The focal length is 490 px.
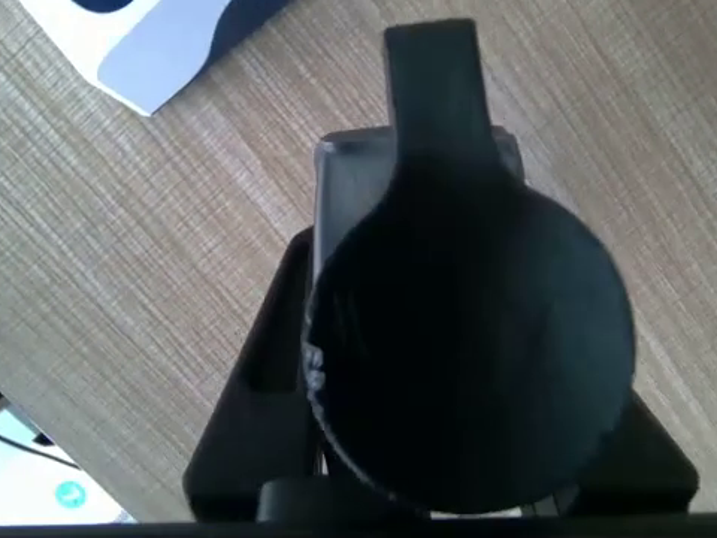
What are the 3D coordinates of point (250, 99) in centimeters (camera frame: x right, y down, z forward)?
(-3.8, -5.9, 17.1)

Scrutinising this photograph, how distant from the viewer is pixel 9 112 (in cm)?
17.0

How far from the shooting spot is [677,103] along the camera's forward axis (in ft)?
0.569

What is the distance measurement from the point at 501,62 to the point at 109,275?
0.527 feet

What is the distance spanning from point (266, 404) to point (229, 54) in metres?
0.134

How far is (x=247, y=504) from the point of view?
2.64 inches

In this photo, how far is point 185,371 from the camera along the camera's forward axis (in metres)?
0.187

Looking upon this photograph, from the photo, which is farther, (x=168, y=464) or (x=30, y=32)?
(x=168, y=464)

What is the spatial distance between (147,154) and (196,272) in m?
0.045

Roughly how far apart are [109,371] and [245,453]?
13.9cm

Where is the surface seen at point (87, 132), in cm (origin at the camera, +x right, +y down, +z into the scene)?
(-9.5, -4.8, 17.2)

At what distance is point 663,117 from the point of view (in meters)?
0.174

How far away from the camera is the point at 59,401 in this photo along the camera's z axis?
7.42 inches

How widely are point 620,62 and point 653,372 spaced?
0.118 metres

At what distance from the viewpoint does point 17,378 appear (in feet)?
0.613

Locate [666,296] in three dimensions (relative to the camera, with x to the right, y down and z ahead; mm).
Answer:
(118, 11, 185)

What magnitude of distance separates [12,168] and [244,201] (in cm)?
8.3

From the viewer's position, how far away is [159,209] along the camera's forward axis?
0.580ft

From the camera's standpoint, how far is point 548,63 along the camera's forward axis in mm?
171
